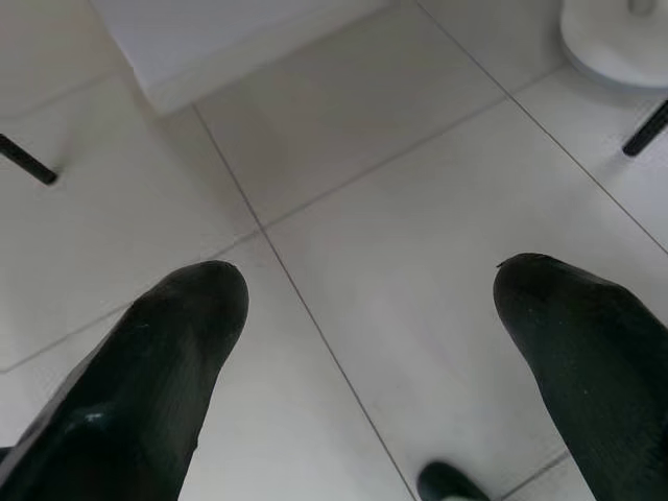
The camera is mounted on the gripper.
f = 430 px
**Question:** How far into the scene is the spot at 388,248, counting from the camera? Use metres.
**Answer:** 0.792 m

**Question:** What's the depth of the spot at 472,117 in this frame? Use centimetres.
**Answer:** 87.2 cm

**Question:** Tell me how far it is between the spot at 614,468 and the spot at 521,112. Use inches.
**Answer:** 36.3 in

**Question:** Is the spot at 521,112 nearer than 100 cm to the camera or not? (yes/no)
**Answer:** Yes

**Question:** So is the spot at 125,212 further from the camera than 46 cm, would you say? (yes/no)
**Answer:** Yes

